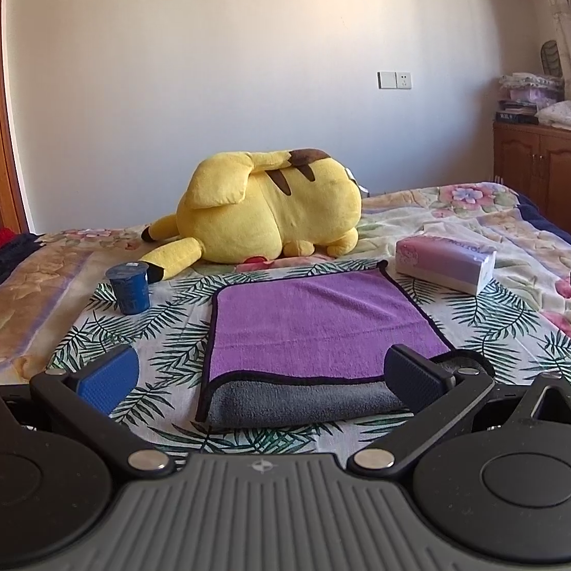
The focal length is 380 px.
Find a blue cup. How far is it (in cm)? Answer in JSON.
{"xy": [127, 277], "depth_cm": 53.7}
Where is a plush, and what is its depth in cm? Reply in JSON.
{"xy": [244, 206], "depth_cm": 73.4}
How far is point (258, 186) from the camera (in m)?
0.762
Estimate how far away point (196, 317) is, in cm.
54.5
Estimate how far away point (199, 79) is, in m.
1.587
